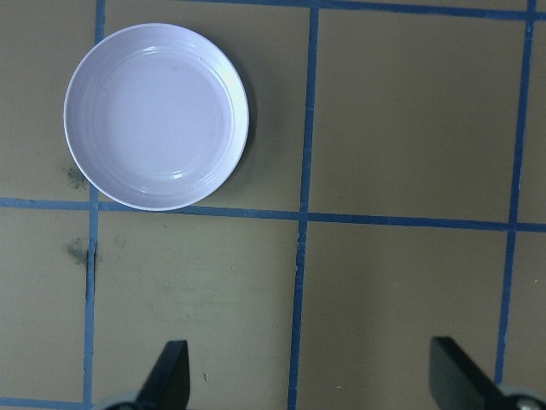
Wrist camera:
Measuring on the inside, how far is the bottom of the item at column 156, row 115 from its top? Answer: Approx. 2 centimetres.
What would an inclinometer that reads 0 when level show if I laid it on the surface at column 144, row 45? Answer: Approx. 37°.
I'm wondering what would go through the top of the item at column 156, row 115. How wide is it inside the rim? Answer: Approx. 19 centimetres.
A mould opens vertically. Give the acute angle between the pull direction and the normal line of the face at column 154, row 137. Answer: Approx. 1°.
